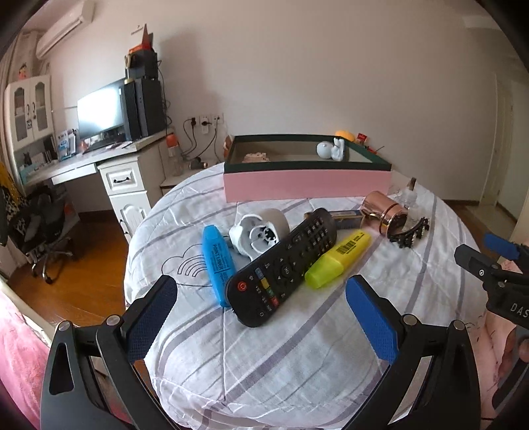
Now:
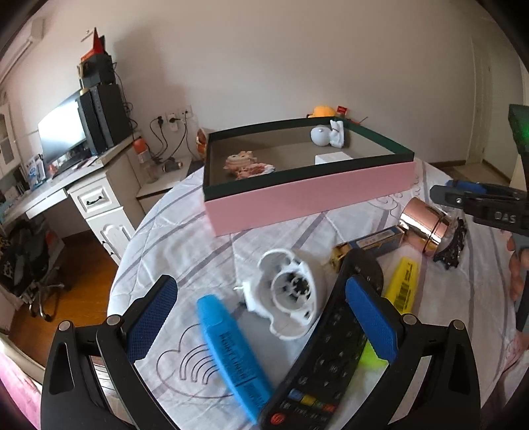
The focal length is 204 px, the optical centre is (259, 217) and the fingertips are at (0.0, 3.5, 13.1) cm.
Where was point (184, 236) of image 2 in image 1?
[203, 198]
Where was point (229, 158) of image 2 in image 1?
[247, 155]
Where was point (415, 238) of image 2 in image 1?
[375, 223]
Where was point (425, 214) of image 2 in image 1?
[382, 201]
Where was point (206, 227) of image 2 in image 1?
[220, 196]
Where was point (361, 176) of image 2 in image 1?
[342, 176]
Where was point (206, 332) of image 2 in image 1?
[204, 244]
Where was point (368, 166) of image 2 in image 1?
[348, 168]
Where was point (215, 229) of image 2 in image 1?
[226, 197]
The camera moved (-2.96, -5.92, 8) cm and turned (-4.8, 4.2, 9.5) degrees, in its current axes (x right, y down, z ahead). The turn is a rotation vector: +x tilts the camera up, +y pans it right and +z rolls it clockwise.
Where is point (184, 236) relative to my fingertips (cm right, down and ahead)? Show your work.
In image 1: (203, 198)
Lens distortion: small
Without the rotation = (203, 198) rotated by (4.8, -4.2, -9.5) degrees = (182, 191)
Disparity in y = 191 − 236 = -45 px
Pixels from centre = 191 − 217 = -26 px
Depth = (focal length × move down − pixels from centre × move ahead) ÷ disparity = (204 × (-5.92) − (-26) × 8) ÷ (-45) = (-1207.68 − (-208)) ÷ (-45) = -999.68 ÷ (-45) = 22.2 cm
Right of the camera ≈ -8.6 cm
Down from the camera ≈ 2.1 cm
Offset = (right, down, depth) − fingertips = (-8.6, 2.1, 22.2) − (0.0, 3.5, 13.1) = (-8.6, -1.4, 9.1) cm
If I closed now, would that point be between the fingertips? no
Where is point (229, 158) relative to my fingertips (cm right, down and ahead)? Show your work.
In image 1: (247, 155)
Lens distortion: small
Without the rotation = (247, 155) rotated by (4.8, -4.2, -9.5) degrees = (219, 139)
Disparity in y = 139 − 158 = -19 px
Pixels from centre = 139 − 217 = -78 px
Depth = (focal length × move down − pixels from centre × move ahead) ÷ disparity = (204 × (-5.92) − (-78) × 8) ÷ (-19) = (-1207.68 − (-624)) ÷ (-19) = -583.68 ÷ (-19) = 30.7 cm
Right of the camera ≈ -4.6 cm
Down from the camera ≈ -9.3 cm
Offset = (right, down, depth) − fingertips = (-4.6, -9.3, 30.7) − (0.0, 3.5, 13.1) = (-4.6, -12.8, 17.6) cm
If I closed now, would that point be between the fingertips? no
